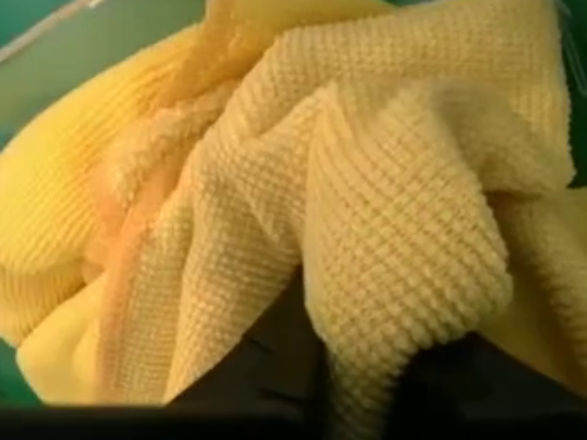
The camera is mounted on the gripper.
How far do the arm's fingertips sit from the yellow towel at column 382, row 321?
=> Something like 1.5 in.
